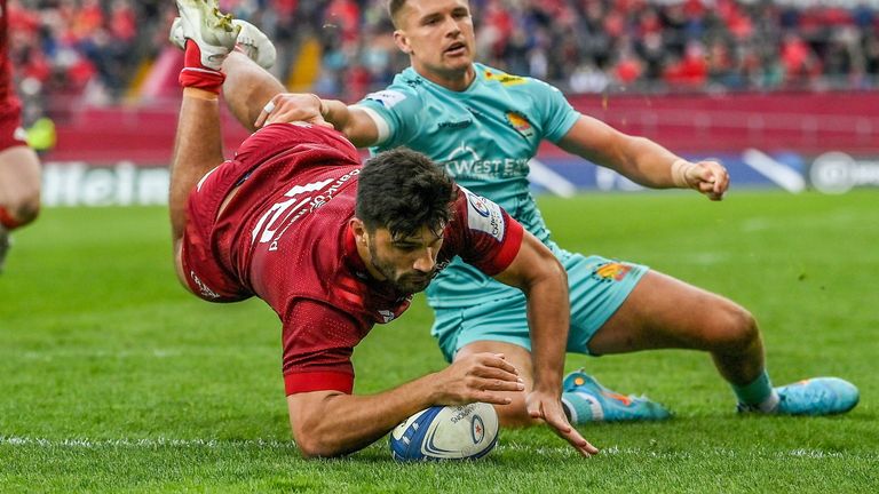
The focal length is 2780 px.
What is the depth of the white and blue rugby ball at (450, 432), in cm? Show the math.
Opposite edges: (389, 438), (499, 429)
Physical span ~ 38.9 cm
Apparent span = sqrt((499 - 389)**2 + (438 - 429)**2) = 110 px
Depth = focal length * physical span / apparent span = 2780 * 38.9 / 110 = 983.1 cm
